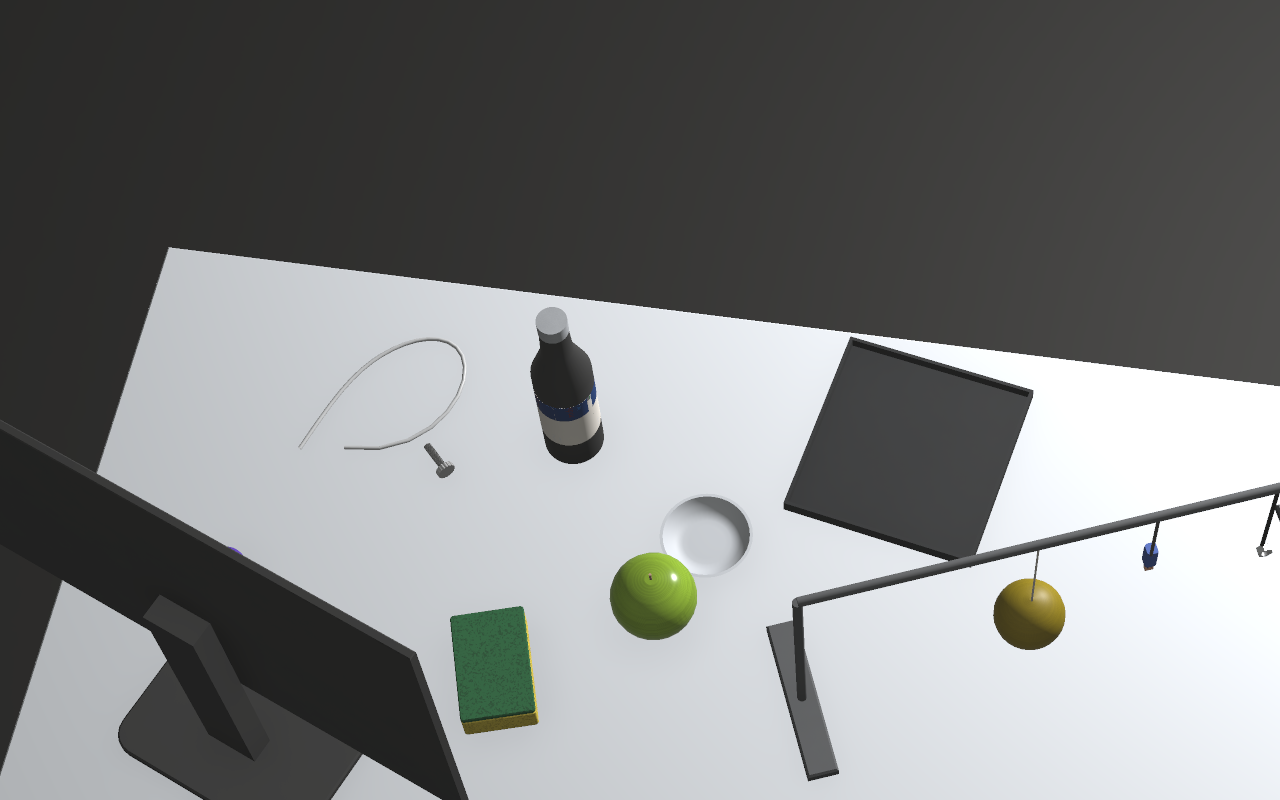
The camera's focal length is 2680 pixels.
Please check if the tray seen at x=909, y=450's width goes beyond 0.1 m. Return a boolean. true
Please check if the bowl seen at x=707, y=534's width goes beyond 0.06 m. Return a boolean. true
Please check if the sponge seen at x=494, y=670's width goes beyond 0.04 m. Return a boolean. true
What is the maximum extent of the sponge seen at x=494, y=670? My estimate is 0.12 m.
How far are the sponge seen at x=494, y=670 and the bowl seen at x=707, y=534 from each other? It comes to 0.26 m.
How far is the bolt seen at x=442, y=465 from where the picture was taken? Around 2.68 m.
